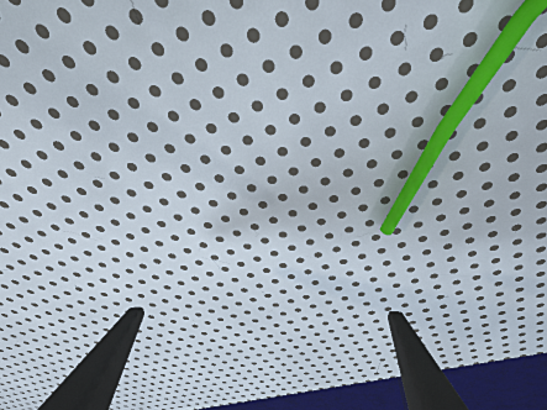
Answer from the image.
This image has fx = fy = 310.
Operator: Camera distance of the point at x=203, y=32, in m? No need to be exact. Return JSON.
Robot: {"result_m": 0.11}
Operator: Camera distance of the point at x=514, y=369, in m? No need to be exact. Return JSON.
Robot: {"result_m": 1.97}
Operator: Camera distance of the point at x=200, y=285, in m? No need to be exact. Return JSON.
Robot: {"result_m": 0.19}
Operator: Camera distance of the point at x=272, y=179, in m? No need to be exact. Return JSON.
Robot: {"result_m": 0.14}
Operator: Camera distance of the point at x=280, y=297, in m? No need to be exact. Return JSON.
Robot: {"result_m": 0.20}
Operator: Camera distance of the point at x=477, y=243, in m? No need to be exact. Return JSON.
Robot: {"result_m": 0.16}
